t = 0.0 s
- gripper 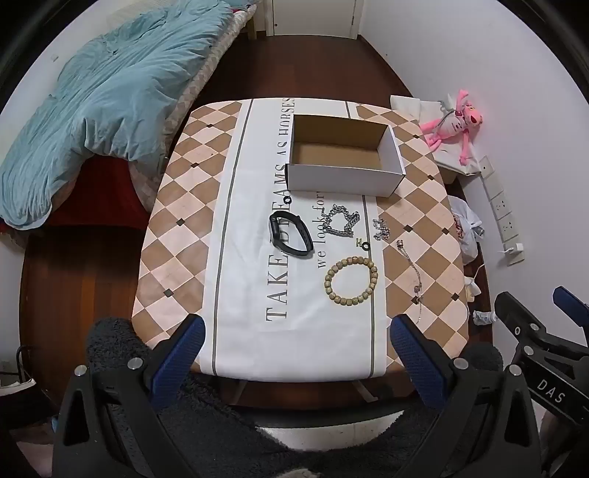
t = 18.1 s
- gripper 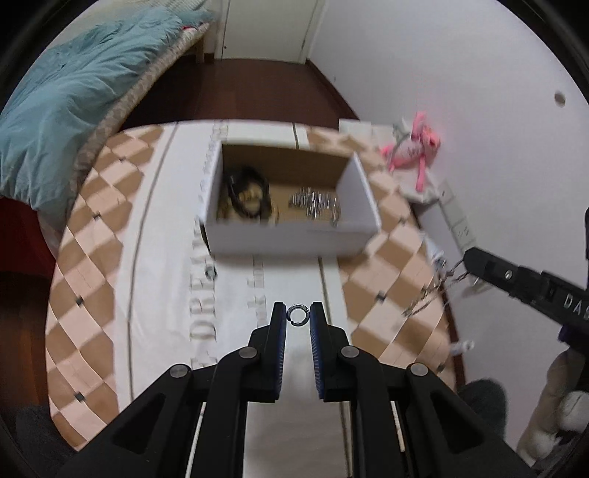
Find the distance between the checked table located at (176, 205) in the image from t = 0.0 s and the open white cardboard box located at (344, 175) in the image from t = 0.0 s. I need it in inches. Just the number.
11.2
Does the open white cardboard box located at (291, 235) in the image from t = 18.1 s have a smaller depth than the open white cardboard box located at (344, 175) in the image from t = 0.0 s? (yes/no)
yes
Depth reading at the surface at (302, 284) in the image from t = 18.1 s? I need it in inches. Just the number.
10.0
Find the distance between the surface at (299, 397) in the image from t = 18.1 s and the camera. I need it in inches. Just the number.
7.8
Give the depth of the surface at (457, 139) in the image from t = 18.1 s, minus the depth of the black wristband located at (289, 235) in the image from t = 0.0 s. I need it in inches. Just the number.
10.4
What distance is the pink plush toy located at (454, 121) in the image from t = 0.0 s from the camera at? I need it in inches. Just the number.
25.5
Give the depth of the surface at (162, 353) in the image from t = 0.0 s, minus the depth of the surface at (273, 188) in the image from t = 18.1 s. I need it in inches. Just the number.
-9.1
